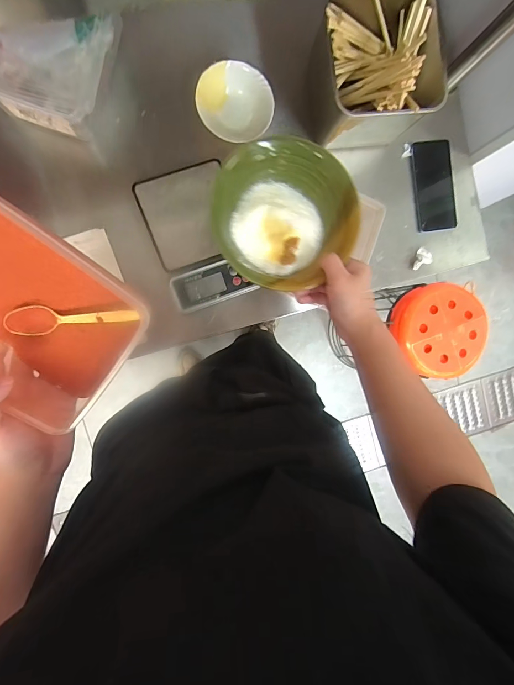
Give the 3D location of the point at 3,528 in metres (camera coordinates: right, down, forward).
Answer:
(-0.227, 0.167, 0.309)

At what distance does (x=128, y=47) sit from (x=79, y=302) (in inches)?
19.49

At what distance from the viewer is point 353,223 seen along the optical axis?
0.47 meters

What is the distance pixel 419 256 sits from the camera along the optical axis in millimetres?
657

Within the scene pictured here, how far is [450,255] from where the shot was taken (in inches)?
26.57

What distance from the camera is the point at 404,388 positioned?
0.40m

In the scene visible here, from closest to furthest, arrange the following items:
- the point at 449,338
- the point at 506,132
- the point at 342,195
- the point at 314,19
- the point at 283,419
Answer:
1. the point at 283,419
2. the point at 342,195
3. the point at 314,19
4. the point at 506,132
5. the point at 449,338

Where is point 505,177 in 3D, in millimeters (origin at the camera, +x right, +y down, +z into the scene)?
(949, -629, 1313)

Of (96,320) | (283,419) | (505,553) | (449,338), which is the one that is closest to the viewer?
(505,553)

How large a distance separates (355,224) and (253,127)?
271mm

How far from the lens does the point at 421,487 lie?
0.38 m

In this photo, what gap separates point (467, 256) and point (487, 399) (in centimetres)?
132.0

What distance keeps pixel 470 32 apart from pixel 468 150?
19.0 centimetres

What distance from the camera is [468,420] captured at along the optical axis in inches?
66.35

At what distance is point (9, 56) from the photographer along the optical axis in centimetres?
49.4

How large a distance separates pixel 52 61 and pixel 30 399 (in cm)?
48.4

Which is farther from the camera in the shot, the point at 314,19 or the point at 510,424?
the point at 510,424

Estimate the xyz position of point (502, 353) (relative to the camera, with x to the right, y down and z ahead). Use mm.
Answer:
(1192, 52, 1671)

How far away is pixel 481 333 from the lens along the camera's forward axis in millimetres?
1033

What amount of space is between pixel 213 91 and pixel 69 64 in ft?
0.68

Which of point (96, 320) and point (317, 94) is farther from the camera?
point (317, 94)

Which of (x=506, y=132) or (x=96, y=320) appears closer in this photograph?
(x=96, y=320)

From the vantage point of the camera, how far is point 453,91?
2.142ft
